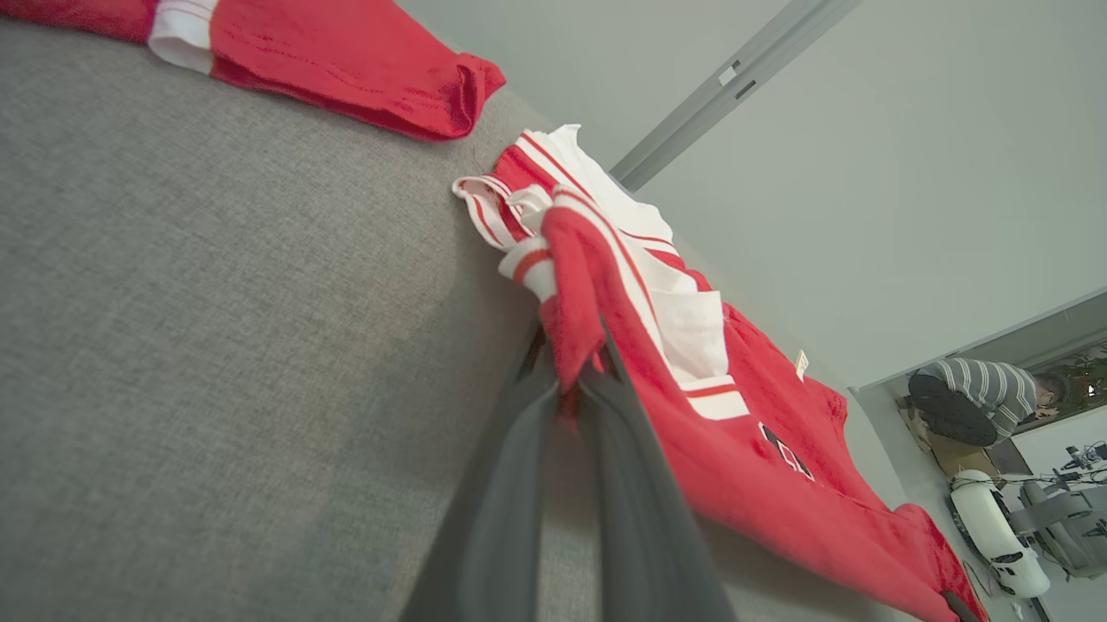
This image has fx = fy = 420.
(1) Is the cloth seen at 955,417 too wide to fit between gripper fingers that open to 0.39 meters?
Solution: no
(2) What displacement of the garment seen at 993,383, in camera-frame left/right, up/down and forward/back, would make it coincide with the cloth seen at 955,417? Use m.
Solution: left: 0.146 meters, down: 0.199 meters, forward: 0.074 meters
